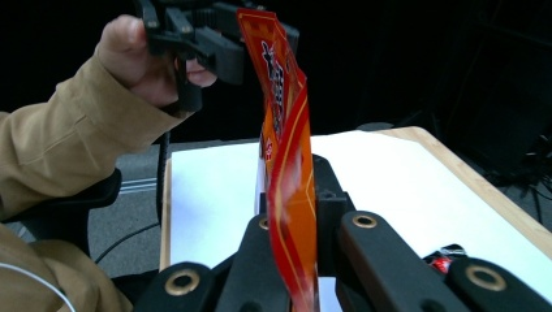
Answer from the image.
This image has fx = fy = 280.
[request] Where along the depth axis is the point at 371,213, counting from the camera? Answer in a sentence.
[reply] It's about 7 cm away.
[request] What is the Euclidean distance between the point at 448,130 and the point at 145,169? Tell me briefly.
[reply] About 158 cm apart.
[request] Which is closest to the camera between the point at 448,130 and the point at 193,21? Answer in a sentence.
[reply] That would be the point at 193,21.
